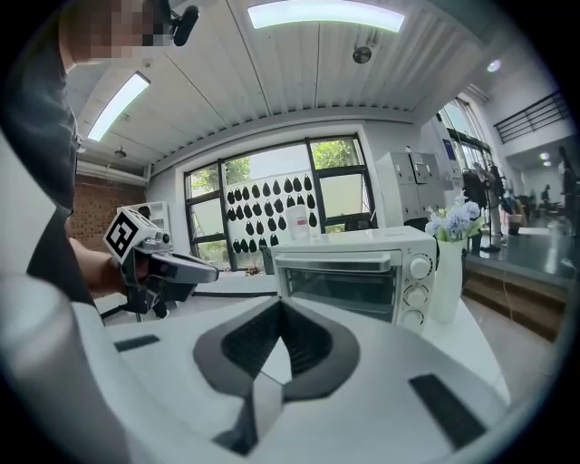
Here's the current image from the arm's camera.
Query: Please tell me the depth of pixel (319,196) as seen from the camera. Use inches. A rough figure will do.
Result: about 86 inches
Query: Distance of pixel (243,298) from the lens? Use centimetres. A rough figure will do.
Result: about 211 centimetres
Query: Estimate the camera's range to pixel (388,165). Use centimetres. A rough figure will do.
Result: about 146 centimetres
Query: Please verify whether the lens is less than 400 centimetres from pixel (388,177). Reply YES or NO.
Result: YES
